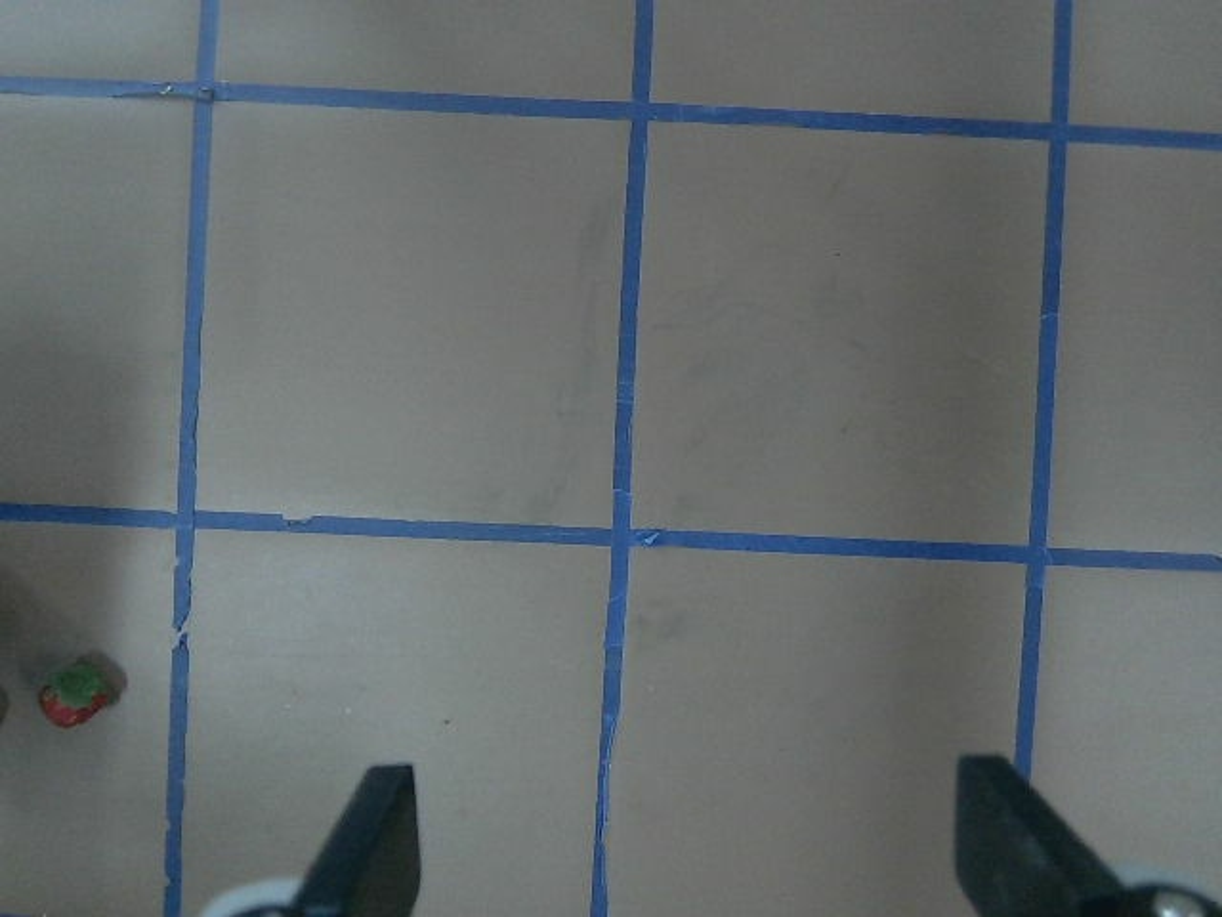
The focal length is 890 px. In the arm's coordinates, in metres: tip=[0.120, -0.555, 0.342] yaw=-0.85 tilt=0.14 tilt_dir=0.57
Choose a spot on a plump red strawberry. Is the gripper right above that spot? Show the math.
Plump red strawberry: at (79, 688)
Where the gripper would land: (630, 586)
Gap right in the picture ≈ -0.301 m
Gap up in the picture ≈ -0.047 m
Picture right, in the arm's axes = (cos(yaw), sin(yaw)) = (cos(-0.85), sin(-0.85)) = (0.660, -0.751)
Picture up, in the arm's axes = (-sin(yaw), cos(yaw)) = (0.751, 0.660)
Move = gap right * picture right + gap up * picture up = -0.301 * (0.660, -0.751) + (-0.047) * (0.751, 0.660) = (-0.234, 0.195) m
New position = tip + move = (0.120, -0.555) + (-0.234, 0.195) = (-0.114, -0.360) m
Distance to move = sqrt((-0.234)^2 + 0.195^2) = 0.305 m
Lined up (within 0.02 m)? 0.305 >= 0.02, so no
